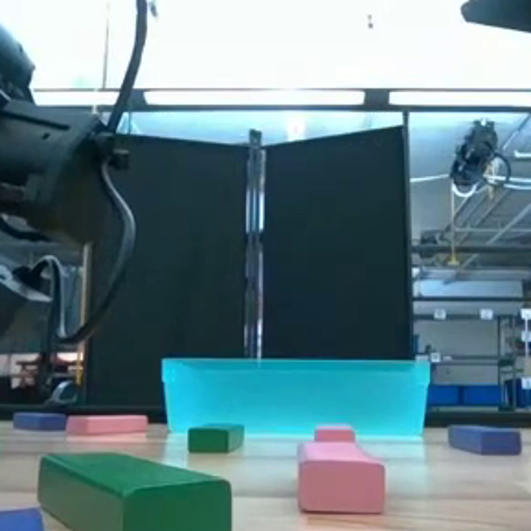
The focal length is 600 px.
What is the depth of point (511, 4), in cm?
37.2
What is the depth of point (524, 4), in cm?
37.2
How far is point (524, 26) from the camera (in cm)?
37.9
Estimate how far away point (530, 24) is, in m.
0.376
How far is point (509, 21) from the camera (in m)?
0.374
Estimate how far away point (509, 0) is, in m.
0.373
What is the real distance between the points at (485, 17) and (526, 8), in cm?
2.5
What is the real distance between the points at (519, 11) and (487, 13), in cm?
2.0
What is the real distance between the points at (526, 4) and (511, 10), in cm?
1.0
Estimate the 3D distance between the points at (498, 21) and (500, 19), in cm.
0.2
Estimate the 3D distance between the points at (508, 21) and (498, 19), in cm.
0.6
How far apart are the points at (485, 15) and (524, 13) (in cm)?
2.4
